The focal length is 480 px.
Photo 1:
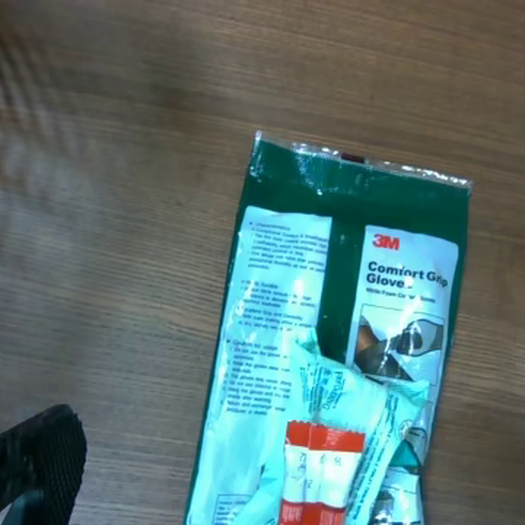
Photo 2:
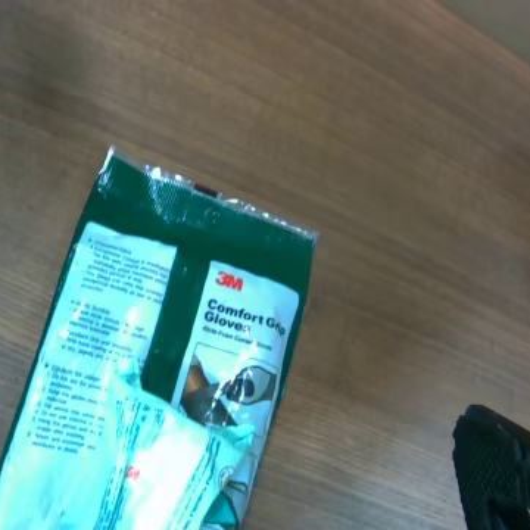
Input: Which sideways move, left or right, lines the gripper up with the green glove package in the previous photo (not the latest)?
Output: right
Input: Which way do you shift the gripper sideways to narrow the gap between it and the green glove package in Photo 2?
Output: left
